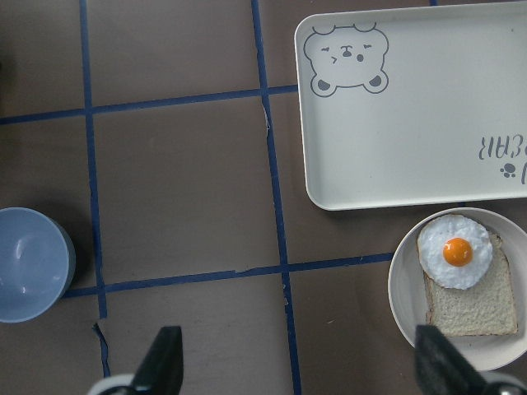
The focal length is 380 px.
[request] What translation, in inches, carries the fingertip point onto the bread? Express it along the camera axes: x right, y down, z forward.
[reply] (10.0, 3.2, 12.1)
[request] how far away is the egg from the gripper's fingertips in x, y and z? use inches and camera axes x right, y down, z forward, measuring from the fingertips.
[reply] (8.5, 0.1, 11.8)
